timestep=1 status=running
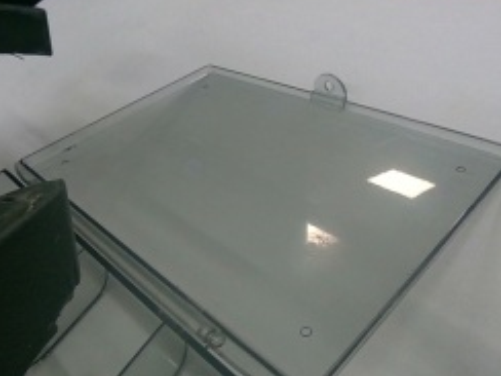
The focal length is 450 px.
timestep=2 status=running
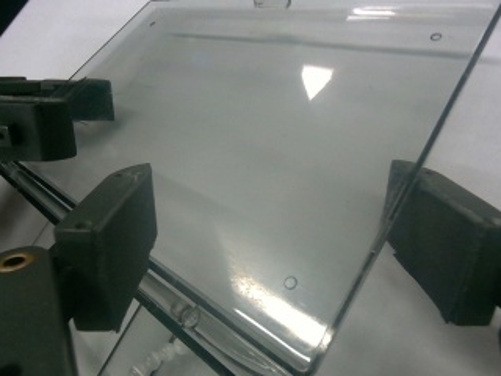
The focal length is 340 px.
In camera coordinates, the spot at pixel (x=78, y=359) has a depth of 0.144 metres.
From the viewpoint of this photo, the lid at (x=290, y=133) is 0.144 metres away.
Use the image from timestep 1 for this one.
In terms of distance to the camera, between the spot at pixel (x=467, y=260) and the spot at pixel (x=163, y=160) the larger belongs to the spot at pixel (x=163, y=160).
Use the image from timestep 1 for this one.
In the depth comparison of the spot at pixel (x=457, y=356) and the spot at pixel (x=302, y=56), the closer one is the spot at pixel (x=457, y=356).
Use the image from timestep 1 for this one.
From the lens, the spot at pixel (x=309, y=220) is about 0.184 metres away.
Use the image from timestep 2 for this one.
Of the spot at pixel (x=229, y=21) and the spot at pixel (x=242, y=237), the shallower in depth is the spot at pixel (x=242, y=237).
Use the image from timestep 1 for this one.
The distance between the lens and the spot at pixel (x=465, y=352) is 0.133 metres.
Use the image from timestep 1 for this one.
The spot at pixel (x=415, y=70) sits 0.215 metres from the camera.
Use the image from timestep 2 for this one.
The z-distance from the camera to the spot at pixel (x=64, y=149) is 0.139 metres.
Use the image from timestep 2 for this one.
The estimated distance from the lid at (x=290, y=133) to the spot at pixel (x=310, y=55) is 0.046 metres.
